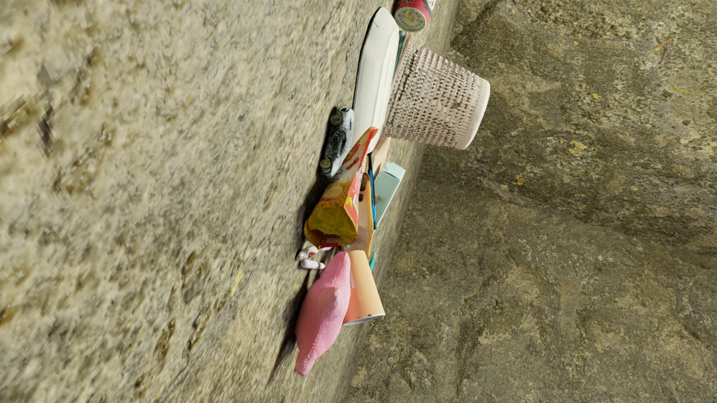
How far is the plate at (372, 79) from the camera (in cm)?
87.7
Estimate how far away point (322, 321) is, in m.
0.81
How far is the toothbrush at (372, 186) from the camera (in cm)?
101.7
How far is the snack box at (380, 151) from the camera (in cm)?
114.4
